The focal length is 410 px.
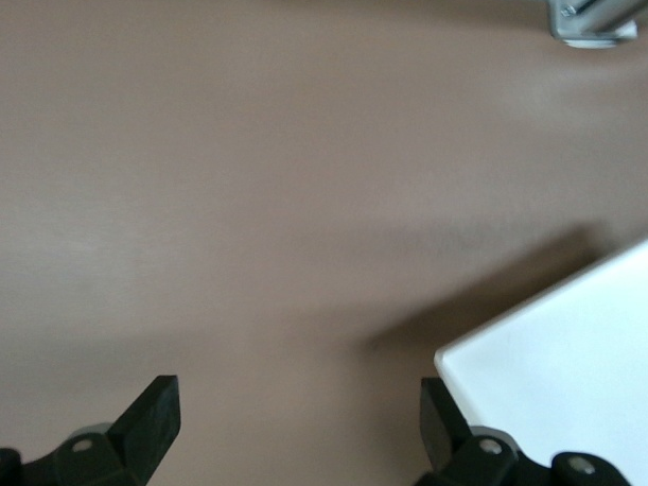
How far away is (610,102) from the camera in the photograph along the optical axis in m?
0.388

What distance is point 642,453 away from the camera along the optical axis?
30.5 cm

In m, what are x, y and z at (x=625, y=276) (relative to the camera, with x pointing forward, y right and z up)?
(0.307, 0.228, -0.025)

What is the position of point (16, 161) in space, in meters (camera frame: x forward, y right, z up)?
(0.322, -0.242, 0.064)

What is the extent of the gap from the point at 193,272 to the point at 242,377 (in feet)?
0.316

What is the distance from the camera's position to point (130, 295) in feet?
1.088

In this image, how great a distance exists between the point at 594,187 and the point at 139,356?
1.423 ft

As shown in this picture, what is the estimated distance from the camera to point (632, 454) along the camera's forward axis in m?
0.304

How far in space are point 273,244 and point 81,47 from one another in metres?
0.221

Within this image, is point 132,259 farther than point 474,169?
No

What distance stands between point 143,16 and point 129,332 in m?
0.258

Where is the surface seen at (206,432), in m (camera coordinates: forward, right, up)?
(0.338, -0.097, -0.157)

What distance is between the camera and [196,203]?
13.34 inches

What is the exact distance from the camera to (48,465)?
0.338 feet

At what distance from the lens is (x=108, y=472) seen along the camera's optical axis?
9.0 centimetres

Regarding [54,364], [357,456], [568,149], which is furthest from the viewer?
[568,149]

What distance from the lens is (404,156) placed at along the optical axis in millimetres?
361

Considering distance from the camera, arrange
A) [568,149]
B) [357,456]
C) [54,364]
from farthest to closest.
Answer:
1. [568,149]
2. [357,456]
3. [54,364]

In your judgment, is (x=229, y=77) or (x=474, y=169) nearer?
(x=229, y=77)

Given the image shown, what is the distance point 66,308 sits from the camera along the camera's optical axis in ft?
1.067

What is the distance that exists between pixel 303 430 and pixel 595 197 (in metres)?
0.343

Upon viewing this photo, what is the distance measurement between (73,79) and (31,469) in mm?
320

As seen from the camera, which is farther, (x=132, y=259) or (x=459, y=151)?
(x=459, y=151)
